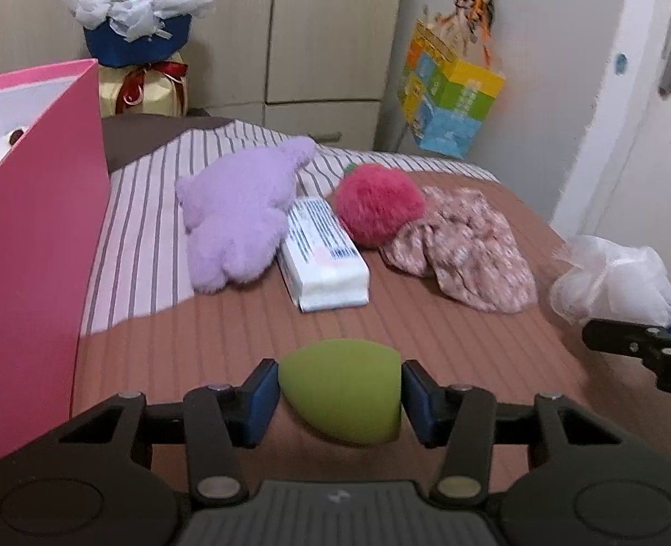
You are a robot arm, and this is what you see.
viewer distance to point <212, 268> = 0.210 meters
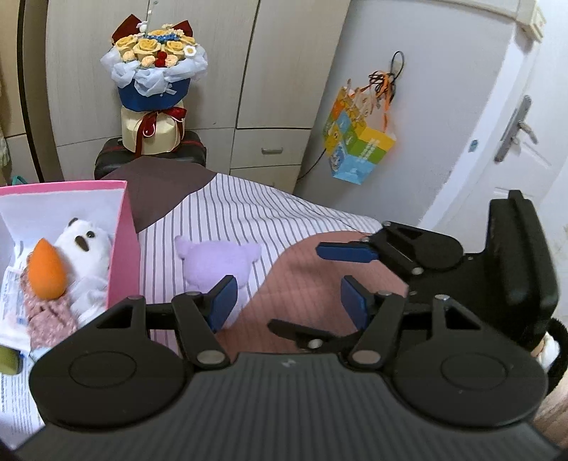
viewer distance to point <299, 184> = 1.317 meters
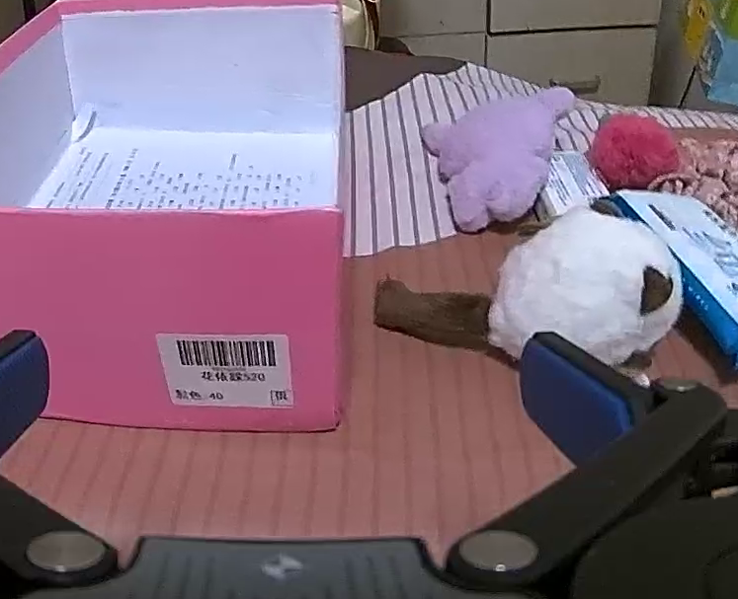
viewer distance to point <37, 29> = 0.415 meters
